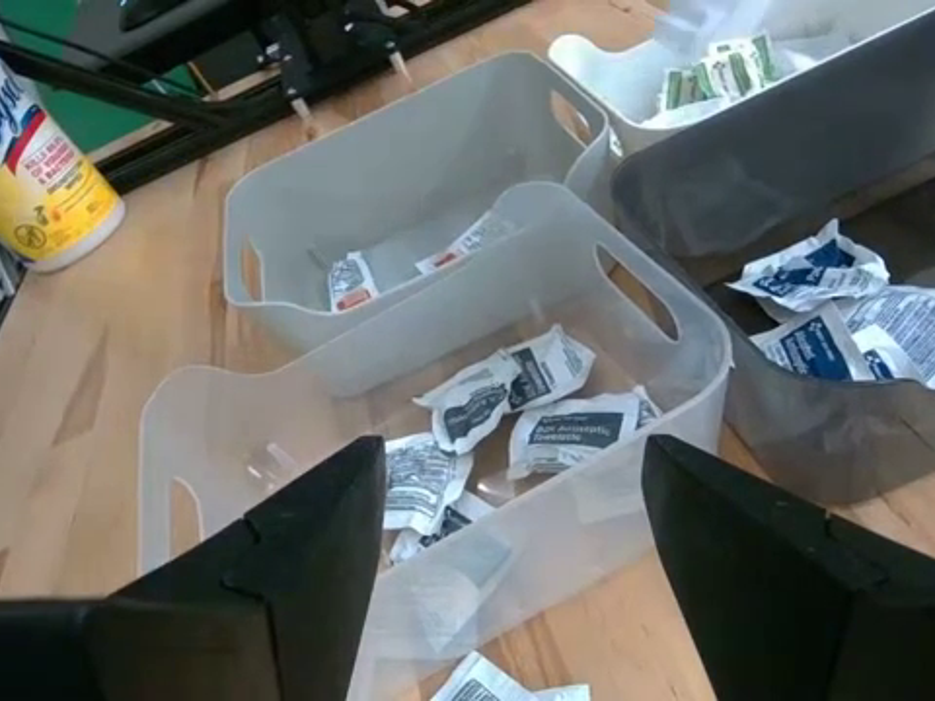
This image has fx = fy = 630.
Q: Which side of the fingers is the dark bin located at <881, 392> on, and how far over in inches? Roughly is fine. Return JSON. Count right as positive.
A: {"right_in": 4}
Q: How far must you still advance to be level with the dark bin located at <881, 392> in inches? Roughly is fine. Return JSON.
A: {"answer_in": 2}
